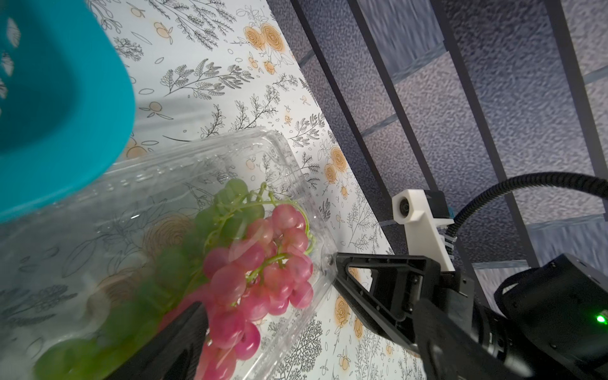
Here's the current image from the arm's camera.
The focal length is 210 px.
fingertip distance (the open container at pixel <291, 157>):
7.8 inches.
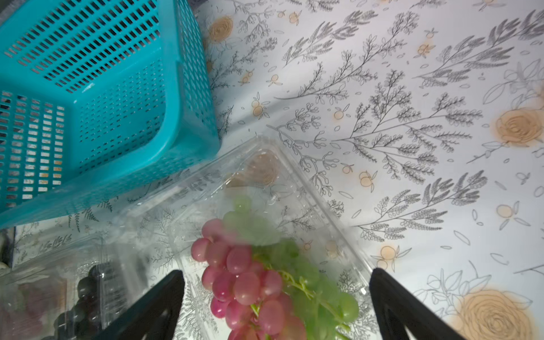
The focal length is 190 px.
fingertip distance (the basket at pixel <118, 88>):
15.4 inches.
